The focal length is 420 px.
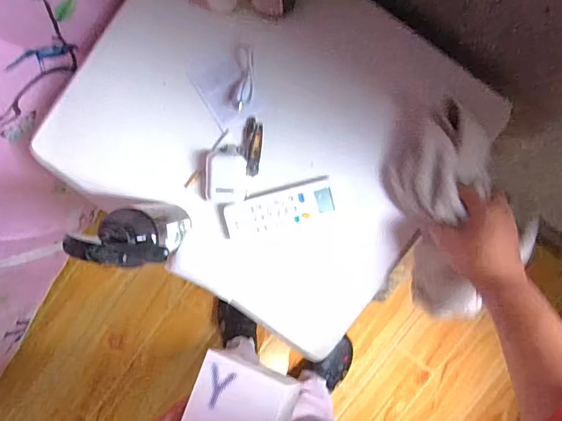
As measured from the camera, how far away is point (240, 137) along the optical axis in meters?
0.48

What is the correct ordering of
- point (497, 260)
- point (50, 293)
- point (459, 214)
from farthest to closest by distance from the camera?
point (50, 293)
point (459, 214)
point (497, 260)

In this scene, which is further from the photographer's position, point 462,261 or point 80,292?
point 80,292

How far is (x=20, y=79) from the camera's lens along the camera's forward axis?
1.629 feet

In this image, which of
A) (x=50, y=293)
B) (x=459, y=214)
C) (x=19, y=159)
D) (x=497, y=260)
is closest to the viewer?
(x=497, y=260)

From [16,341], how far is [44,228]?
0.37 m

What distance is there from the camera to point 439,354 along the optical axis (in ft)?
3.25

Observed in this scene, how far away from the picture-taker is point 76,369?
1035 millimetres

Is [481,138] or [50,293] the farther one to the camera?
[50,293]

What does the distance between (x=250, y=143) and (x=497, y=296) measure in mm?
293

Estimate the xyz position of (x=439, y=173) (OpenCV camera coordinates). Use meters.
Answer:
(0.165, -0.038, 0.432)

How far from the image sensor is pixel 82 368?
103.5 cm

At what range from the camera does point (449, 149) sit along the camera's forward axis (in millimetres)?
429

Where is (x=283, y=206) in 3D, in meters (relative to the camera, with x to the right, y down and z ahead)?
(0.003, -0.004, 0.469)

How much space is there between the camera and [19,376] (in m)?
1.03

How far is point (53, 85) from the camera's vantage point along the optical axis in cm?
55.1

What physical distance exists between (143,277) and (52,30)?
0.64 m

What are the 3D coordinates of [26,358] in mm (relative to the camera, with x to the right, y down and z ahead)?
(-628, 365, 1026)

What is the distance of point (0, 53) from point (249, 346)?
0.70 metres

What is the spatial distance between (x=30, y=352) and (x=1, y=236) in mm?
508

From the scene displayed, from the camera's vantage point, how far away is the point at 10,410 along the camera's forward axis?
1.04 metres

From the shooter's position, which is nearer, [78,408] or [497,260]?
[497,260]

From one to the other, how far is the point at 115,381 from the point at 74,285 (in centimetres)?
26.1
